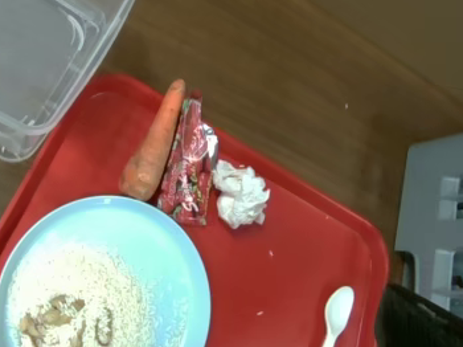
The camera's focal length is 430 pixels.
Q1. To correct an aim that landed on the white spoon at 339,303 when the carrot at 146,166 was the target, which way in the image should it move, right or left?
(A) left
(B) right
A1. A

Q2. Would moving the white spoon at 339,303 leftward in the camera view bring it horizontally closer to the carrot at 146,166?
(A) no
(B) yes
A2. B

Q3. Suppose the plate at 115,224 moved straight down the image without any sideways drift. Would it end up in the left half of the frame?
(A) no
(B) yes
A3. B

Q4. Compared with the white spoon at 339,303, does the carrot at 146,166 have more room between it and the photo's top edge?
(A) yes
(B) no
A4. B

